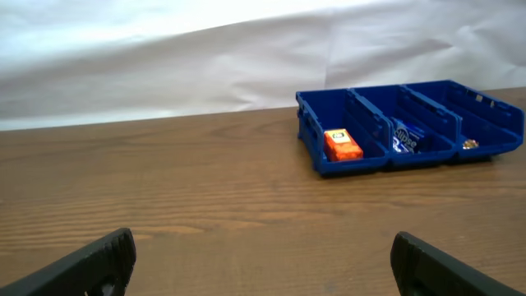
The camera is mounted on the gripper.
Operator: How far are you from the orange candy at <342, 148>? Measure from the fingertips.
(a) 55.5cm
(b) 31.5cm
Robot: b
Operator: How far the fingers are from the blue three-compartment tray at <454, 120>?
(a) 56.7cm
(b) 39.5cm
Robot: b
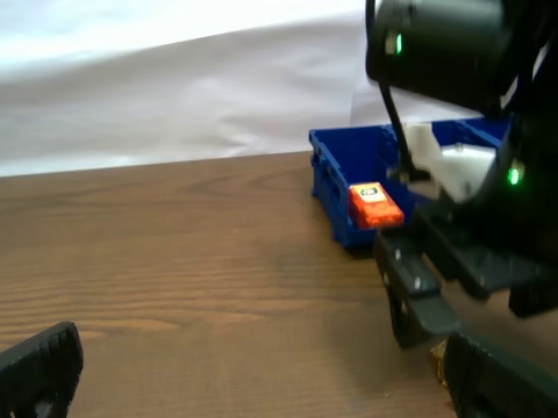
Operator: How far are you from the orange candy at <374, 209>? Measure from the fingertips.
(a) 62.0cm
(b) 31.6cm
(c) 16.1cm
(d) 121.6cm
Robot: b
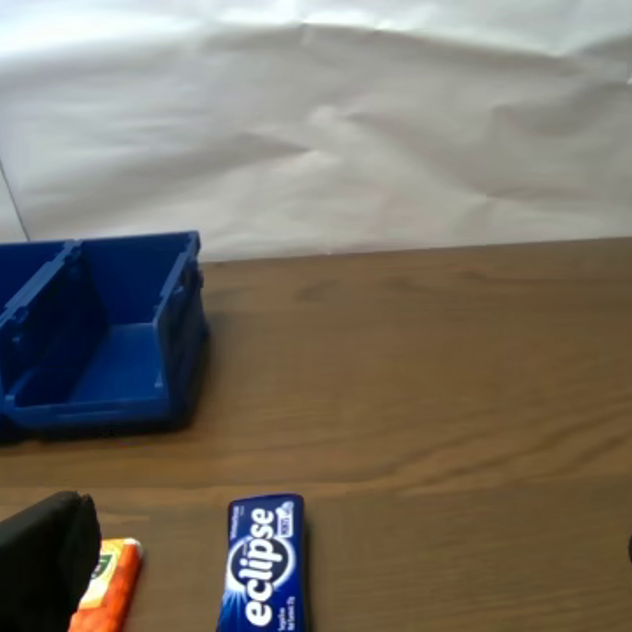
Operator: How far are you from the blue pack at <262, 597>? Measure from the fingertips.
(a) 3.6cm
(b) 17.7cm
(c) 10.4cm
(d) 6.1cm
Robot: b
